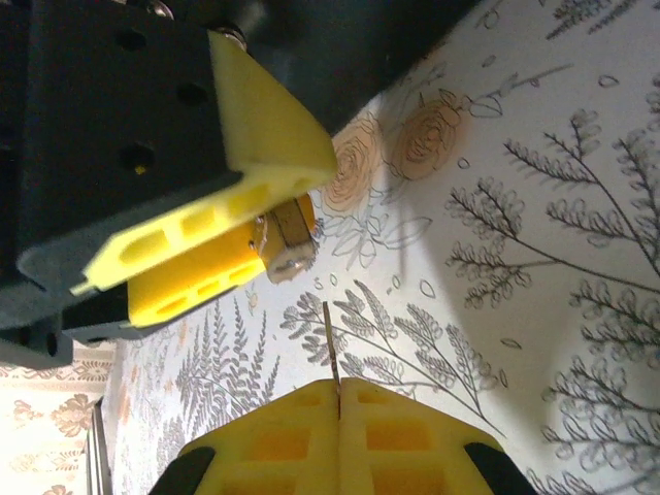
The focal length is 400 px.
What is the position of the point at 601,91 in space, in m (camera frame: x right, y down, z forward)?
(0.058, -0.034, 0.086)

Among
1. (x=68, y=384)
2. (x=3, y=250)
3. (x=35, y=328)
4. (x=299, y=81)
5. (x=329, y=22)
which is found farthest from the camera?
(x=68, y=384)

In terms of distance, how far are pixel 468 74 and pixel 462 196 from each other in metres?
0.038

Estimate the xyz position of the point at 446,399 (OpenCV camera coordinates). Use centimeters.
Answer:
(2.9, 3.9, 10.2)

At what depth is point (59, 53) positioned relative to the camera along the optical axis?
70 mm

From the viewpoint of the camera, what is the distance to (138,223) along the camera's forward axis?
0.224 feet

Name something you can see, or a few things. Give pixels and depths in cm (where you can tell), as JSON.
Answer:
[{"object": "padlock", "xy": [285, 239], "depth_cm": 9.6}, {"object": "key", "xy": [331, 347]}]

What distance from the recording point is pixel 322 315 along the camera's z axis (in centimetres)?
15.5

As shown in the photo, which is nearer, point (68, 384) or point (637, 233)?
point (637, 233)

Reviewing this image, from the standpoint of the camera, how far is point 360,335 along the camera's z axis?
0.135 meters

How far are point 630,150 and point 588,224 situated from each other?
16 millimetres

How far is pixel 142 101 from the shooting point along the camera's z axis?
7.2 centimetres

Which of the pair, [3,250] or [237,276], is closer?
[3,250]

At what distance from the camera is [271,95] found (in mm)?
89

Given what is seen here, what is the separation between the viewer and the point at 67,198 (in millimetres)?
61

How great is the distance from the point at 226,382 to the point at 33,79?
0.183 meters

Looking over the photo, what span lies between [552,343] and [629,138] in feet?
0.145

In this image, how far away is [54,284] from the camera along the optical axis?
7.0 centimetres
